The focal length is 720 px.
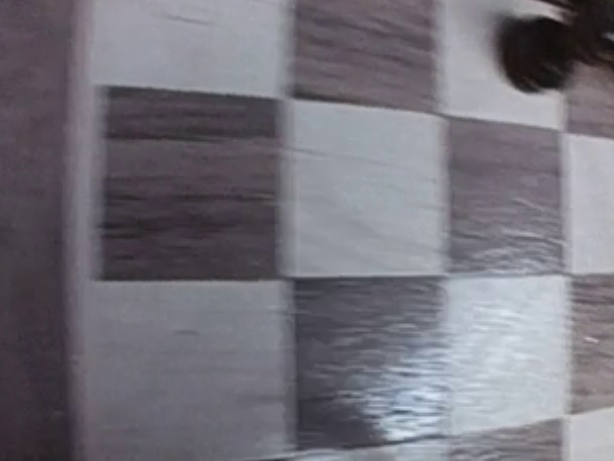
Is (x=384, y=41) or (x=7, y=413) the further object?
(x=384, y=41)

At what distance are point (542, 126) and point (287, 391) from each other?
0.238 ft

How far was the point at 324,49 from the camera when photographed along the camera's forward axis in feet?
0.395

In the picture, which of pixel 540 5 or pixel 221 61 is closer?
pixel 221 61

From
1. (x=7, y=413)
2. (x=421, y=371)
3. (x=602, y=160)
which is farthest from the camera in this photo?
(x=602, y=160)

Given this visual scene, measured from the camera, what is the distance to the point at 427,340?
0.407 ft

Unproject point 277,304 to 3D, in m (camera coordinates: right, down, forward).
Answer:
(-0.005, 0.012, 0.115)

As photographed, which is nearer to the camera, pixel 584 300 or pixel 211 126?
pixel 211 126

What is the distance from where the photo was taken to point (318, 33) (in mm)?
120

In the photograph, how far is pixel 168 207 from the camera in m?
0.109

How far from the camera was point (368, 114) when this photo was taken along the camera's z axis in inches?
4.82

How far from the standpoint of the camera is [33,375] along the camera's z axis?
0.102m

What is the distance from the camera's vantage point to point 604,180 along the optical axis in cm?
14.4

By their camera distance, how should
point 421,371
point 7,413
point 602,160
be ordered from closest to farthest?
point 7,413 < point 421,371 < point 602,160

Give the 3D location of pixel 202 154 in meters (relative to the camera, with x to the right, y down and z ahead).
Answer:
(-0.016, -0.012, 0.112)

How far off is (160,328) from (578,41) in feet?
0.304

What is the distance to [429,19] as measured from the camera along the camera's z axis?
128mm

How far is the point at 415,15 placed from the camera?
0.417 feet

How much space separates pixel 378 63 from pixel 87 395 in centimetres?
7.4

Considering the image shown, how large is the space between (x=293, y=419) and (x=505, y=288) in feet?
0.157

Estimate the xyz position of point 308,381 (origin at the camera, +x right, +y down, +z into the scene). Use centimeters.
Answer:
(0.0, 2.5, 11.5)

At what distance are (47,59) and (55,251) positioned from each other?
0.098ft

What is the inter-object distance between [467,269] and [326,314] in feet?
0.095
